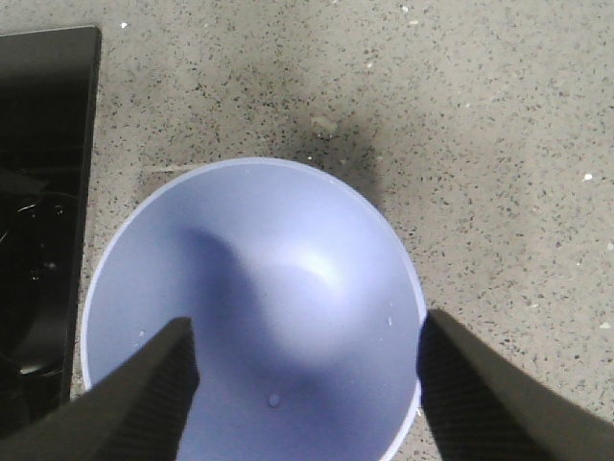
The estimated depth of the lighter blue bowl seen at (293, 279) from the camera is 261 millimeters.
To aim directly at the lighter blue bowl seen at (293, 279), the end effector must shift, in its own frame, down.
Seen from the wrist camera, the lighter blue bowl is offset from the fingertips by 9 millimeters left.
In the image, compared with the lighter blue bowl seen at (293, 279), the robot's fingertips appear lower.
